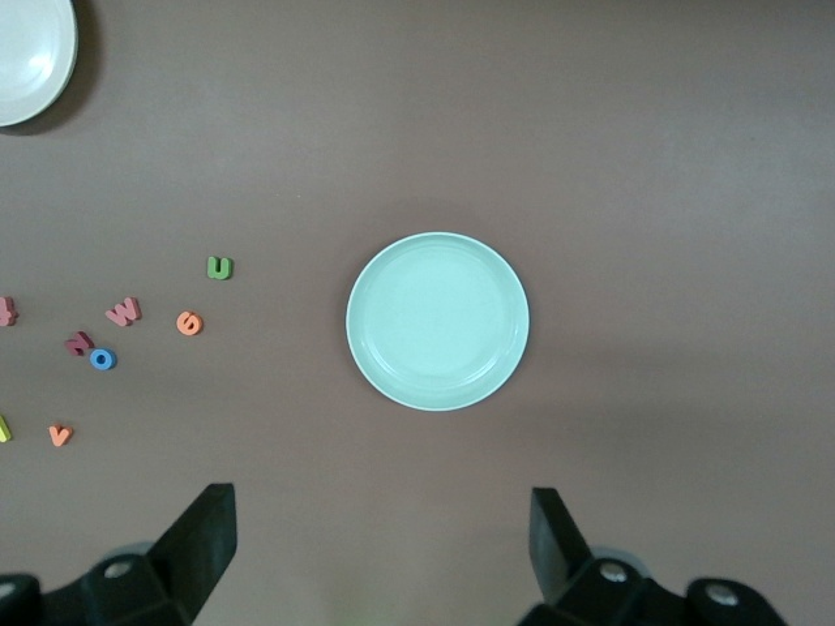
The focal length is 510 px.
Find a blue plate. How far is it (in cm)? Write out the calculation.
Location: (436, 322)
Edge pixels: (346, 321), (529, 321)
Size in the image = 529 − 346 = 183 px
True size ≈ 19.9 cm
Distance from the camera = focal length × true size / size in the image = 510 × 19.9 / 183 = 55.5 cm
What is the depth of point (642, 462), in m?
0.604
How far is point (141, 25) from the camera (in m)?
0.515
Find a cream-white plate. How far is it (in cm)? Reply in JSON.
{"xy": [39, 33], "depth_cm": 51.0}
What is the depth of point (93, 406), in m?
0.597
